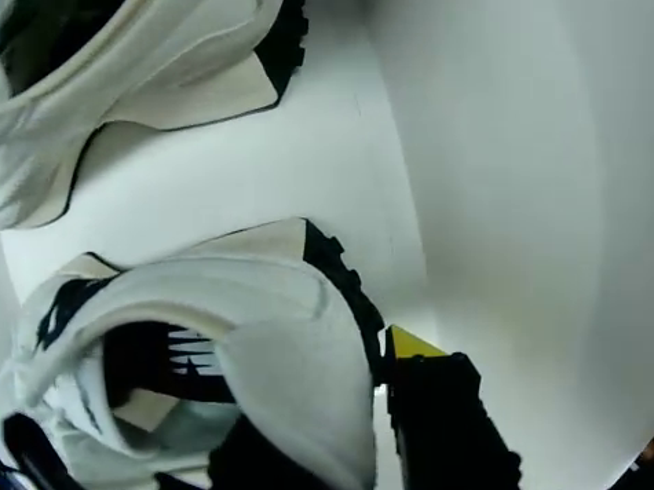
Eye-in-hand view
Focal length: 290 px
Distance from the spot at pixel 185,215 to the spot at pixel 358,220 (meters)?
About 0.092 metres.
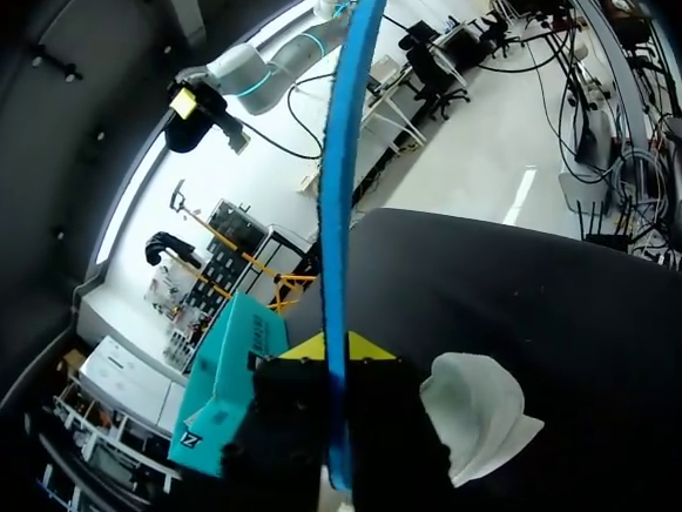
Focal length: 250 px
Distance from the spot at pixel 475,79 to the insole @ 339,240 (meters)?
About 3.954 metres.
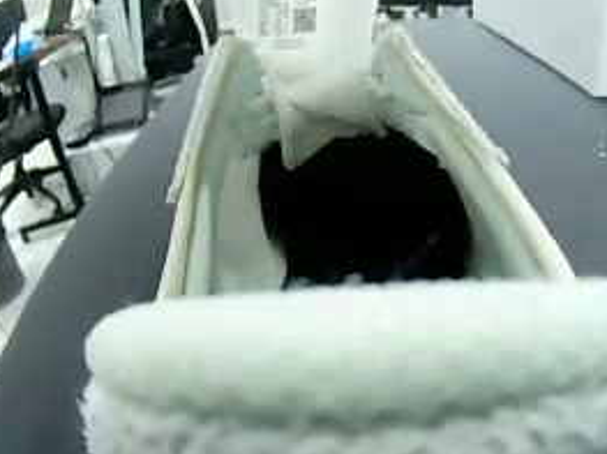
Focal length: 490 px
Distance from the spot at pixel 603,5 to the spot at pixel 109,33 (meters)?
About 2.063 metres.
